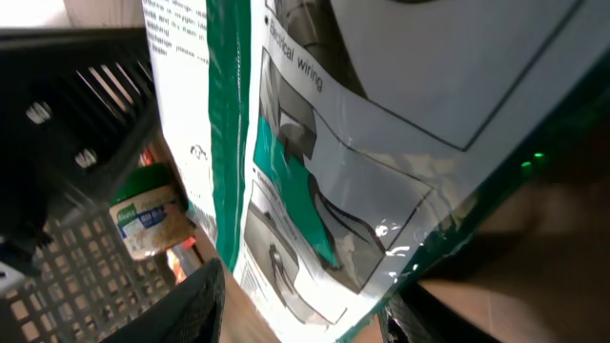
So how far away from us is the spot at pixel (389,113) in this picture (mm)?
Approximately 62 mm.

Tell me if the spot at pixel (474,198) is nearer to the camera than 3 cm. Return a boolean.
False

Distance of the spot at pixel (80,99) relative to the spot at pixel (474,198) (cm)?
Approximately 13.1 cm.

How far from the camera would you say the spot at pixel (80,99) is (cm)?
Approximately 11.3 cm.

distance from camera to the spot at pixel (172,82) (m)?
Approximately 0.112 m.

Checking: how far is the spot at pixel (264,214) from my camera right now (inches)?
Approximately 4.4 in.

